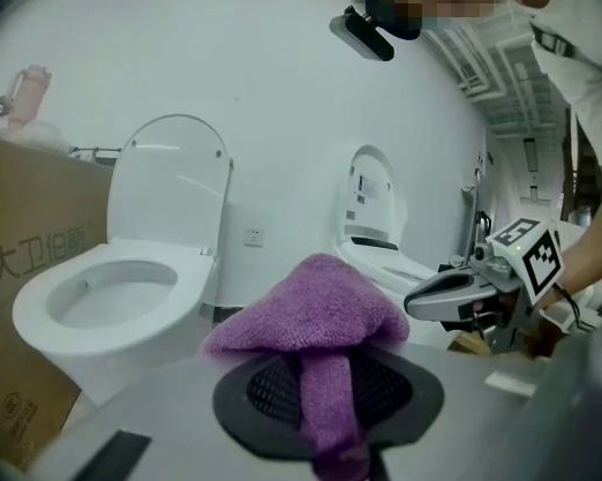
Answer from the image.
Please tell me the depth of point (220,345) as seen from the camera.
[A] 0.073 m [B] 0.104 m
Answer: A
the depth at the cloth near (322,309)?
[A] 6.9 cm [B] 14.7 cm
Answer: A
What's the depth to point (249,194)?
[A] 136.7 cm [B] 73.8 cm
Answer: B
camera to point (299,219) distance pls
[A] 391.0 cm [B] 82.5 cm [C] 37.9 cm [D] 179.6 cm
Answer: B
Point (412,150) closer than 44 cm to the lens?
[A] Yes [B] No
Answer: B
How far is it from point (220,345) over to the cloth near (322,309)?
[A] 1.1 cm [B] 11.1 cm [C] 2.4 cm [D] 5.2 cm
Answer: D
